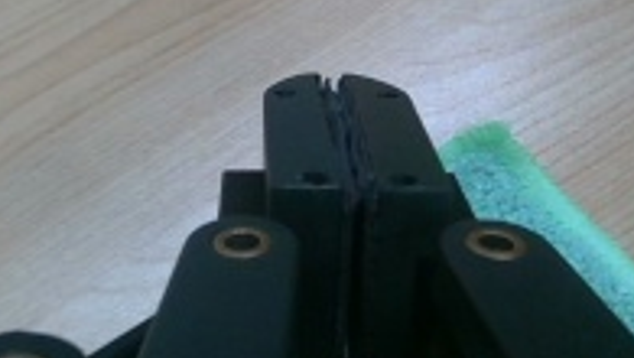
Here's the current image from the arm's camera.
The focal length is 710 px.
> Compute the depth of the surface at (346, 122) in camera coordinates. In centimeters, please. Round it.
The camera is 11 centimeters from the surface at (346, 122).
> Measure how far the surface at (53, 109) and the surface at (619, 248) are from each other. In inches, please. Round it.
Around 5 inches.
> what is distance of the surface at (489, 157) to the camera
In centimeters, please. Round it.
That's 17 centimeters.
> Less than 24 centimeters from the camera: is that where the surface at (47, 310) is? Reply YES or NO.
YES
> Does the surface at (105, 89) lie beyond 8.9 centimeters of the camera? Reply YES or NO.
YES
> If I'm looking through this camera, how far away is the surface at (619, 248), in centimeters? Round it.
I'd estimate 17 centimeters.
